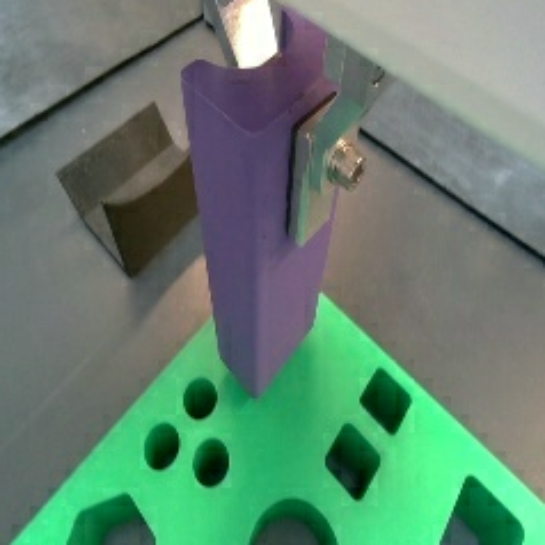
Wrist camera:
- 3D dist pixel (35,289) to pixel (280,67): 30 cm
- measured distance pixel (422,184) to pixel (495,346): 15 cm
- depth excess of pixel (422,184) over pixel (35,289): 8 cm
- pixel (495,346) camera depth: 32 cm
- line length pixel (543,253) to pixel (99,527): 42 cm
